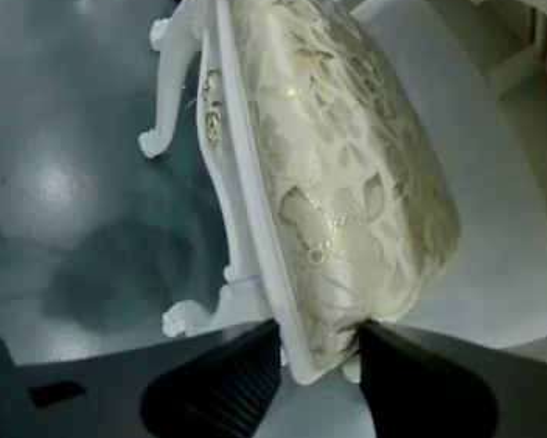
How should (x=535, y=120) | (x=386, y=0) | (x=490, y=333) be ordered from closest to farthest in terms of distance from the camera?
(x=535, y=120) < (x=490, y=333) < (x=386, y=0)

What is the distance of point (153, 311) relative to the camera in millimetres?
407

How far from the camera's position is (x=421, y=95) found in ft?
1.310

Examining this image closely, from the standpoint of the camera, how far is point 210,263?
1.597 feet

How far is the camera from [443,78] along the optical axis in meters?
0.352

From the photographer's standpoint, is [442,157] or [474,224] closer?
[474,224]

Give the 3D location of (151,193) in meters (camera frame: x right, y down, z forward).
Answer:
(-0.249, -0.049, 0.466)

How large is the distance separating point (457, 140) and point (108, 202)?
2.244ft

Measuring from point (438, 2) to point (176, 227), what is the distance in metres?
0.730

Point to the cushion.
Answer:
[339,160]

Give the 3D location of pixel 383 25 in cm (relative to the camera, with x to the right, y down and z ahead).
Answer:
(26.0, -50.6, 44.9)

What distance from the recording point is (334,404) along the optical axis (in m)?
0.489

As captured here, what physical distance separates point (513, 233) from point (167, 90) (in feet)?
2.058

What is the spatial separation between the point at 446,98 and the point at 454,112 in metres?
0.037

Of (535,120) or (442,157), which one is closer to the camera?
(535,120)

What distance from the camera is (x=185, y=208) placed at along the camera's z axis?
1.623 ft

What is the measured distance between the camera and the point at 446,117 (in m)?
0.362

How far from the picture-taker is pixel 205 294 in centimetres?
46.3
